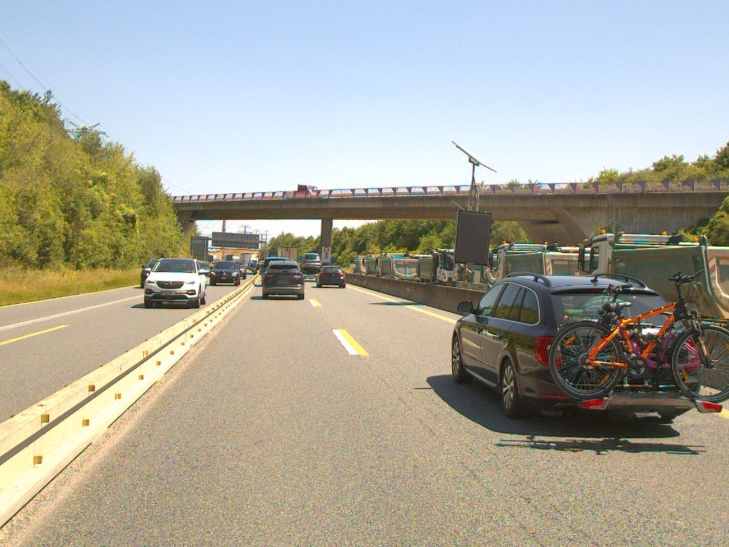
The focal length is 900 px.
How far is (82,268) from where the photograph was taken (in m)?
57.5

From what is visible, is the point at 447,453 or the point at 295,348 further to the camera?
the point at 295,348

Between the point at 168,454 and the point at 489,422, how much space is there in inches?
132

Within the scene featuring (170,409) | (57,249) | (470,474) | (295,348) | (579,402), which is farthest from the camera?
(57,249)

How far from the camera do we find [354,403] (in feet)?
33.2

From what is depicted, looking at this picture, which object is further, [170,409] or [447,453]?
[170,409]

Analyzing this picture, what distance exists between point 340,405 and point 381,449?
89.1 inches

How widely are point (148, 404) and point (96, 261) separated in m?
55.8

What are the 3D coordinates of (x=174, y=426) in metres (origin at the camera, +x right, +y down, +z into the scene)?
(-1.77, 1.36, 8.39)

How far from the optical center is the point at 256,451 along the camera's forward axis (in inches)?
287

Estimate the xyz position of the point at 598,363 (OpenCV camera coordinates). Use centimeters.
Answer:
(195, 71, 767)

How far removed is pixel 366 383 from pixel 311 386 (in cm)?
80

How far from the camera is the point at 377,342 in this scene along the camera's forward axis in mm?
18257

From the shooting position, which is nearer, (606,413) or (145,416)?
(606,413)

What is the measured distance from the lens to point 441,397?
10520 mm

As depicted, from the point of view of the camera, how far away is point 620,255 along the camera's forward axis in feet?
84.0

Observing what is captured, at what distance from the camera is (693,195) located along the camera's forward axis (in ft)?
251

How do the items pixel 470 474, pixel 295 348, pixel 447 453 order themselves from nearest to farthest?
pixel 470 474 < pixel 447 453 < pixel 295 348

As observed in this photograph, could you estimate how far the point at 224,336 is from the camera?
18.8 meters

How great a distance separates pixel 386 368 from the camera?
541 inches

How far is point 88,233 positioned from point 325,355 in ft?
149

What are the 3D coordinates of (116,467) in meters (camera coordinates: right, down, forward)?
(-1.82, 1.36, 6.58)

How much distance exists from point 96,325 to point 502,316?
512 inches
